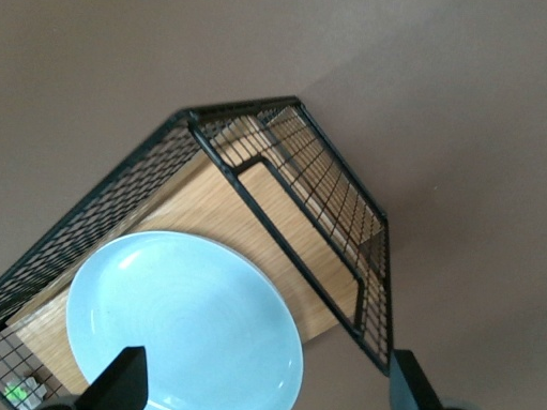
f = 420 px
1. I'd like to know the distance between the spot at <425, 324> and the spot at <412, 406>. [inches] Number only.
13.9
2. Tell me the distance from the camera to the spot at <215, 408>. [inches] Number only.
12.7
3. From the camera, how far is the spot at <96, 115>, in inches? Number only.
18.2
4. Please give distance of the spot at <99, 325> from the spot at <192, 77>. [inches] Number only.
9.8
